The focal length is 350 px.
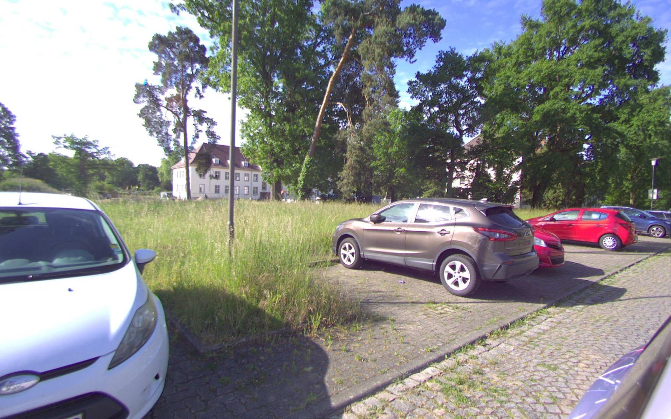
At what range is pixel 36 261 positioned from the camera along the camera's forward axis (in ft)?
8.50

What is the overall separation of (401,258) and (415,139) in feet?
96.7

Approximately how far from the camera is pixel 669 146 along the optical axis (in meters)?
62.7

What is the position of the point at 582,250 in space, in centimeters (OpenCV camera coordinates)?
(846, 145, 1169)

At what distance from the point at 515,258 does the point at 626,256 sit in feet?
26.6

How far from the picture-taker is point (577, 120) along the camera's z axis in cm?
3523

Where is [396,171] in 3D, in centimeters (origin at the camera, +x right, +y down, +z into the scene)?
(1117, -561, 5934)

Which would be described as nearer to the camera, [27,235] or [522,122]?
[27,235]

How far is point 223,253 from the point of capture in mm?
5004

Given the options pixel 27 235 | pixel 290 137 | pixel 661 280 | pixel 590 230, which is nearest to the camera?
pixel 27 235

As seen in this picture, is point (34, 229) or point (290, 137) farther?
point (290, 137)

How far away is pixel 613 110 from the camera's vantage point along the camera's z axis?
4300 cm

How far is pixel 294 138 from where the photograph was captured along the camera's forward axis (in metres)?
32.3

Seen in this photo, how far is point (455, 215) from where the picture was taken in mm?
6008

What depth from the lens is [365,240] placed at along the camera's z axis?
7.39 meters

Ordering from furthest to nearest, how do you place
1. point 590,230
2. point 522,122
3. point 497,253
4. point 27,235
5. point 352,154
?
point 522,122
point 352,154
point 590,230
point 497,253
point 27,235

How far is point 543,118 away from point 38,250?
147ft

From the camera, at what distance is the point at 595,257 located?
1008 cm

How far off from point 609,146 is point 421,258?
4202 centimetres

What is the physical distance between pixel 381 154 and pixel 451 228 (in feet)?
168

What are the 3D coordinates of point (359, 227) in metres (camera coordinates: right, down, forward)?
(0.61, 0.47, 7.52)

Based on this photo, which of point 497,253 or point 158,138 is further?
point 158,138

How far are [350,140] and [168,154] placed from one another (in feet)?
89.2
